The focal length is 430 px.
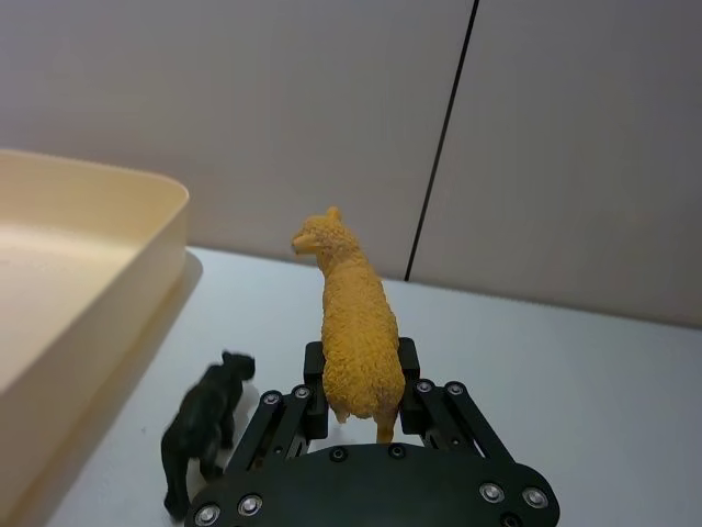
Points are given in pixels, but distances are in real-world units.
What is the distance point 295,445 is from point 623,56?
1.212 ft

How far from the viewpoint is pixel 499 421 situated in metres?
0.299

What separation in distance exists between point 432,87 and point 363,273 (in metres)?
0.240

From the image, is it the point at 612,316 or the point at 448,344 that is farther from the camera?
the point at 612,316

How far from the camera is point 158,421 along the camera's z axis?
25.7 cm

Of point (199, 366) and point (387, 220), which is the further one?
point (387, 220)

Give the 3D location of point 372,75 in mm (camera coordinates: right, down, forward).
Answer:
(19, -154, 351)

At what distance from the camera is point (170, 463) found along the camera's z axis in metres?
0.197

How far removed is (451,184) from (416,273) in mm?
102

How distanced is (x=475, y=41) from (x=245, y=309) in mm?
282

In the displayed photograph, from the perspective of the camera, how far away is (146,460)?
0.234 m

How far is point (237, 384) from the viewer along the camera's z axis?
241 millimetres

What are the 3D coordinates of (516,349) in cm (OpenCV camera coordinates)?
(14.4, 7.4, 37.3)

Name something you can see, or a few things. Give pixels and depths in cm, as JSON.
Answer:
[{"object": "yellow alpaca toy", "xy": [353, 314], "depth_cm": 16.1}]

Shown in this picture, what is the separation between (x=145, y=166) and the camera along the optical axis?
1.330 feet

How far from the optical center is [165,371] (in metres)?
0.291

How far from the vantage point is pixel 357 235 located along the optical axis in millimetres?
431

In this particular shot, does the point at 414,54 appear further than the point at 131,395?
Yes
